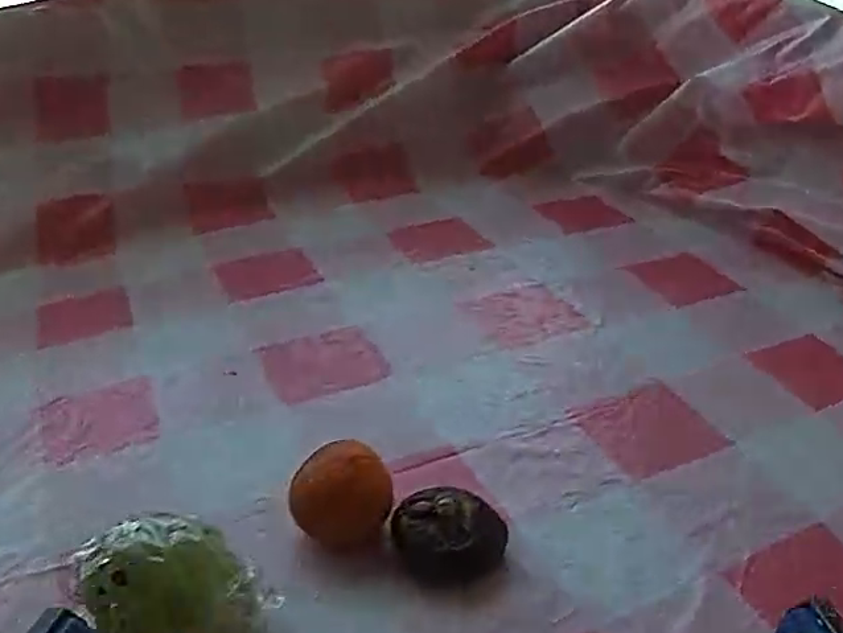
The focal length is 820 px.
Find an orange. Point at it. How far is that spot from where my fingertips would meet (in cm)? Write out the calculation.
Where the fingertips would meet: pixel (437, 598), depth ≈ 13.1 cm
Orange: pixel (342, 484), depth ≈ 28.3 cm
Forward = object depth - fingertip depth = 28.3 - 13.1 = 15.2 cm
Right of the fingertips ≈ -3.3 cm
Down from the fingertips ≈ 0.0 cm
Straight-line distance = √(forward² + right² + down²) = √(15.2² + (-3.3)² + 0.0²) = 15.6 cm
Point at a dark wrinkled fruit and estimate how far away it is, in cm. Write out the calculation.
Position in the image: (445, 531)
Edges: (390, 535), (508, 535)
Span in the image = 508 - 390 = 118 px
Real span ≈ 4.1 cm
Distance from the camera = focal length · real span / span in the image = 820 · 4.1 / 118 = 28.5 cm
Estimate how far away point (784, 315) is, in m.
0.44
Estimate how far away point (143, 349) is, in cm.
41.2
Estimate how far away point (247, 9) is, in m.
0.59
